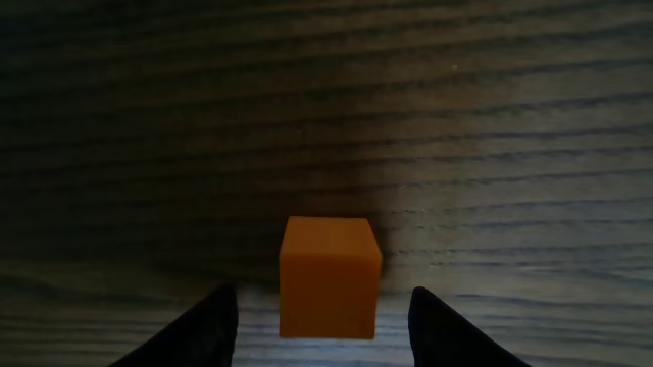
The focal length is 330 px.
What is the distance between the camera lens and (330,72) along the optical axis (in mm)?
100

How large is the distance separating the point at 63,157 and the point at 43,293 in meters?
0.05

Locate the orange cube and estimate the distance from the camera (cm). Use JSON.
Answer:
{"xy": [331, 277], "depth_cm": 8.3}

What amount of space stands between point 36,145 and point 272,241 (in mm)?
83

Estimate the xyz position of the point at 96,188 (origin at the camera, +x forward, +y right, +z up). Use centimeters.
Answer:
(11.0, -7.5, -0.1)

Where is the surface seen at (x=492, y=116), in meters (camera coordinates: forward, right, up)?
(0.106, 0.056, 0.022)

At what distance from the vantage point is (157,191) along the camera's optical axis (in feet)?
0.36

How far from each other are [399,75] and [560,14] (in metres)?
0.05

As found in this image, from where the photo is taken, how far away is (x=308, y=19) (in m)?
0.10

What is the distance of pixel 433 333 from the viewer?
69mm

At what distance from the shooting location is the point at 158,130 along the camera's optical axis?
105 millimetres

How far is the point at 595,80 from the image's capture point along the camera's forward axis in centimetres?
10.3

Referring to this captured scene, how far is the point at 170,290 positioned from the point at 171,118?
6.1 cm

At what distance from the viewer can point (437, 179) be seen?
0.11 metres

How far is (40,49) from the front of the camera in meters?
0.10

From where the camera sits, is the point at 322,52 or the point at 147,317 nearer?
the point at 322,52
